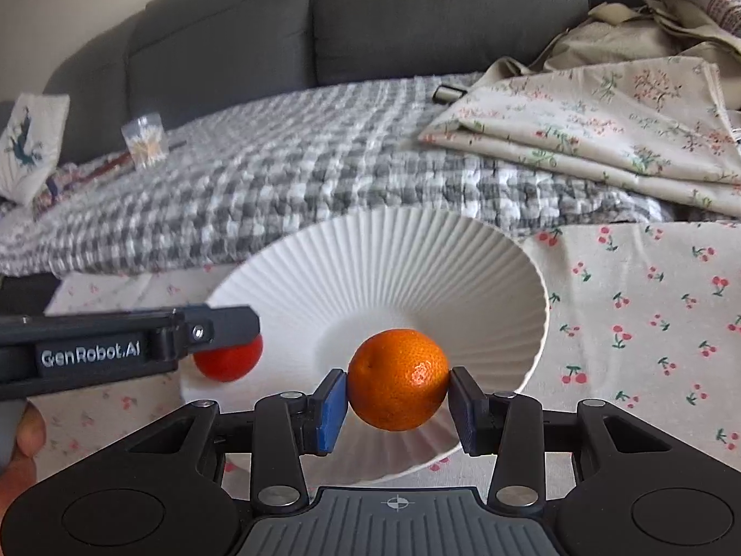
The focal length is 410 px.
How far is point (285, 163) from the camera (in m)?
0.383
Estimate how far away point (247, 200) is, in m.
0.364
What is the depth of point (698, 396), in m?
0.168
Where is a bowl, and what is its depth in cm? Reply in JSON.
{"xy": [345, 279], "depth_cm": 28.8}
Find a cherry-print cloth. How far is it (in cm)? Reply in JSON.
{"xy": [705, 326], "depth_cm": 19.7}
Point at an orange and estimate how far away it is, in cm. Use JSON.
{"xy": [399, 370], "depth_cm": 12.6}
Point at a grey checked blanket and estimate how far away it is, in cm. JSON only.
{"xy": [272, 167], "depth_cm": 38.3}
